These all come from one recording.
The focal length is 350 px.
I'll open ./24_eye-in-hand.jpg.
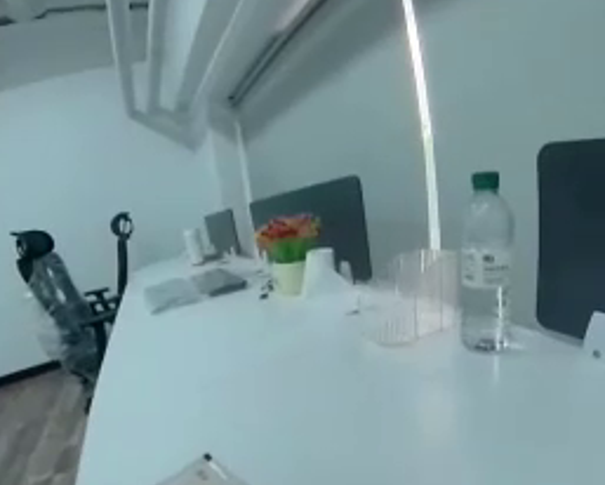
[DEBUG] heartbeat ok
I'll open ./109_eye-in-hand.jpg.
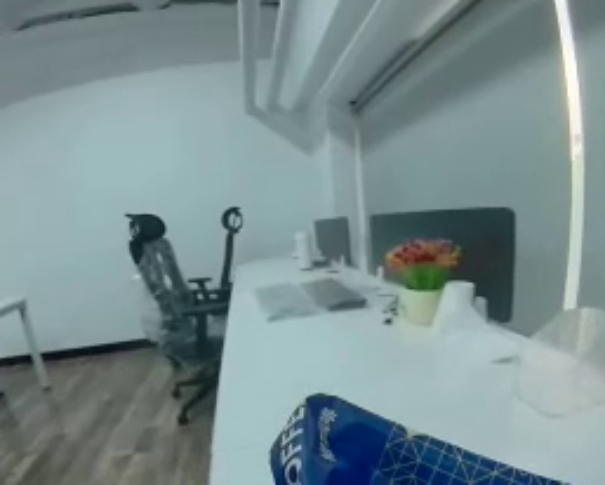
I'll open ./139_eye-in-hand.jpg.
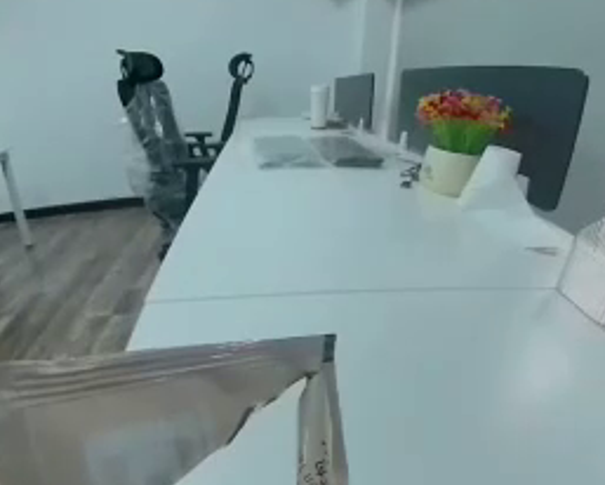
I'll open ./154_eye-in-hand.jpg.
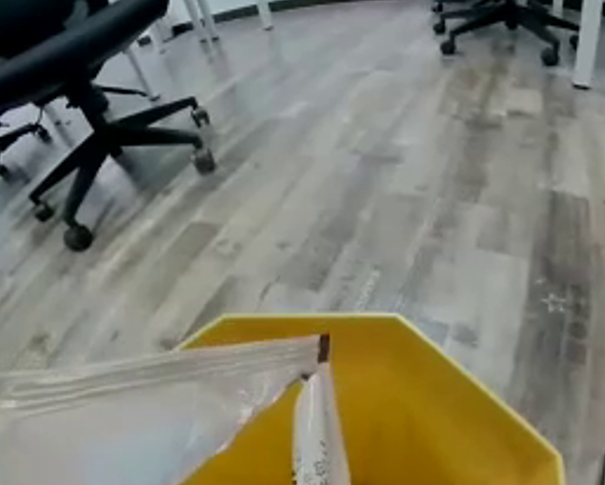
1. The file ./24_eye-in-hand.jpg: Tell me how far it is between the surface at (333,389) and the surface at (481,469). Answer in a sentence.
I get 0.192 m.
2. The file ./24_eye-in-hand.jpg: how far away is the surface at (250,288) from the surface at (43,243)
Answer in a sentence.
That's roughly 1.546 m.
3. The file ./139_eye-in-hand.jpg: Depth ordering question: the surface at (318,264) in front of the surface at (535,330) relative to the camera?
No
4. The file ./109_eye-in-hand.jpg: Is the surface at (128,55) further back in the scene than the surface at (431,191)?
Yes
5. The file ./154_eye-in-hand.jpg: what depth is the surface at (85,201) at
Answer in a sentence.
It's roughly 1.087 m from the lens.
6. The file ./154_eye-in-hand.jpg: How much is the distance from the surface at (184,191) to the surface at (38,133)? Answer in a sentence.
It's about 1.919 m.
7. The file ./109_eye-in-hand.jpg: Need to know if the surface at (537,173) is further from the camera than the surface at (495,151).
No
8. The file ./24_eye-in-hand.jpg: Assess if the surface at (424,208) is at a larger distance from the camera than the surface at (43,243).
No
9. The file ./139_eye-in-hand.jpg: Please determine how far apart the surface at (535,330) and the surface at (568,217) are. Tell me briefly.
About 0.763 m.
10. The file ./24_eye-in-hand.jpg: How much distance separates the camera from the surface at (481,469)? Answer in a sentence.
Its depth is about 0.212 m.
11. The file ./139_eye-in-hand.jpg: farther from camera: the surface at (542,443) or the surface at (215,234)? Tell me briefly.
The surface at (215,234), I'd say.
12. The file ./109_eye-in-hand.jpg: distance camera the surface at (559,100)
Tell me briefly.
0.834 m, roughly.
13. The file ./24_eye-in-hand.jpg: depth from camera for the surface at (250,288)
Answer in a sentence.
It's roughly 1.021 m from the lens.
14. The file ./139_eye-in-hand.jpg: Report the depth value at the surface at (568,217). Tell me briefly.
Roughly 0.827 m from the viewpoint.
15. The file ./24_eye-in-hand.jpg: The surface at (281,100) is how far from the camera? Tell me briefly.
Around 1.843 m.
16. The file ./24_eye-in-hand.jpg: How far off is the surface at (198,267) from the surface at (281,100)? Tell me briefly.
~0.933 m
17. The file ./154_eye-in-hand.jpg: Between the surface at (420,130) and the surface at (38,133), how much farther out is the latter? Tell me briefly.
1.197 m behind.
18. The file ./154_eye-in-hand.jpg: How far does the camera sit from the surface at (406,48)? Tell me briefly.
Approximately 1.488 m.
